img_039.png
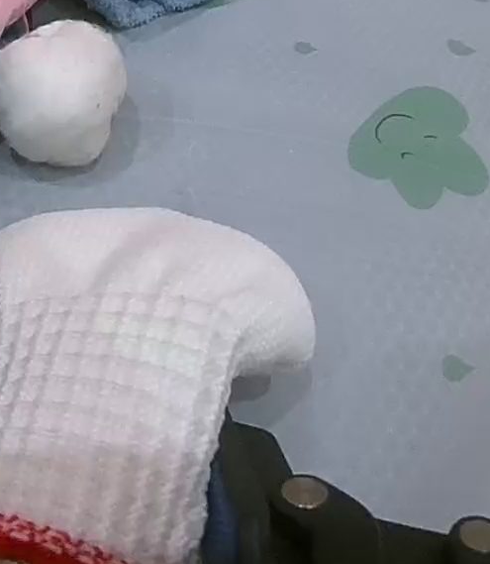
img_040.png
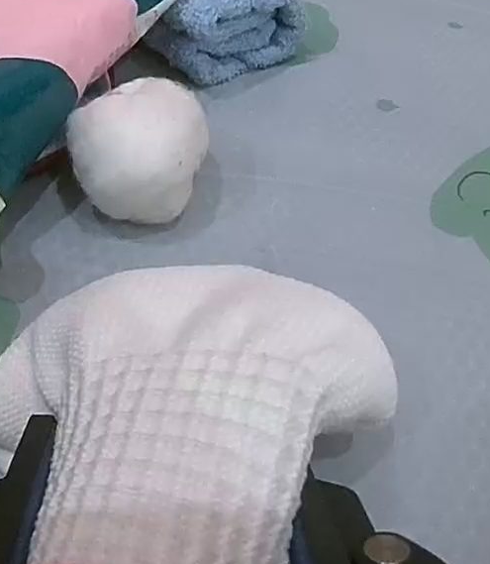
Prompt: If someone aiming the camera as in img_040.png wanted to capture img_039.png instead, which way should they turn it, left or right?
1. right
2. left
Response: 1

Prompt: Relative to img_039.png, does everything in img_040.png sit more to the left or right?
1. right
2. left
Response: 1

